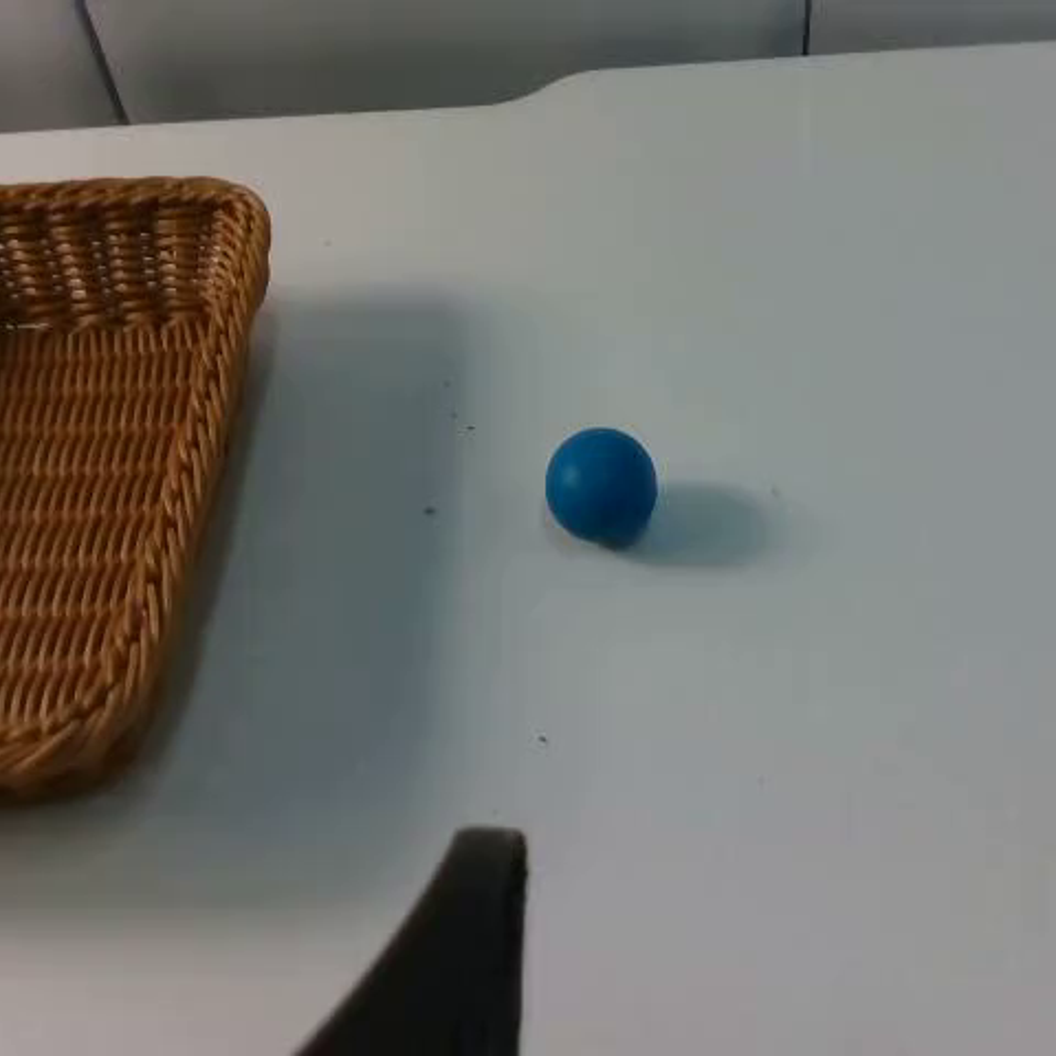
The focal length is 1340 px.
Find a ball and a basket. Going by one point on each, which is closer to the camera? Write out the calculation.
Ball: pixel (601, 487), depth ≈ 46.5 cm
Basket: pixel (31, 471), depth ≈ 52.8 cm
Compare the depths: 46.5 < 52.8
Closer: ball
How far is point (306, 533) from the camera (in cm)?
50.7
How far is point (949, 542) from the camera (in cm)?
48.0
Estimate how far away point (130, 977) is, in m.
0.395
